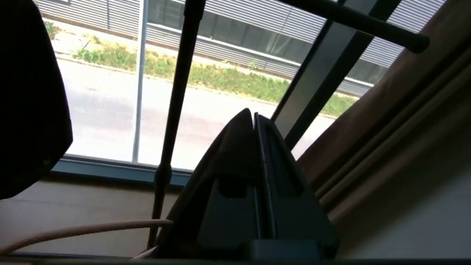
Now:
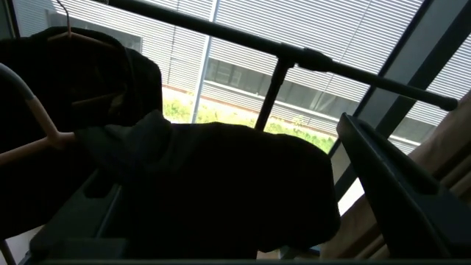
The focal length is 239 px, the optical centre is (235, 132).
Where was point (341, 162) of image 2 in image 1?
[299, 109]
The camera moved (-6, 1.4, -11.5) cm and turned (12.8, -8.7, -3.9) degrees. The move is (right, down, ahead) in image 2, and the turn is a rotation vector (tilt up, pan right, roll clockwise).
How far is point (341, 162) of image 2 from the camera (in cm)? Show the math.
Match in image 1: (299, 109)
Lens distortion: small
With the camera's turn undone = (299, 109) rotated by (-12.8, 8.7, 3.9) degrees = (340, 169)
Parallax in y = 169 − 162 = 7 px, too small to triangulate
Depth ≈ 105.6 cm
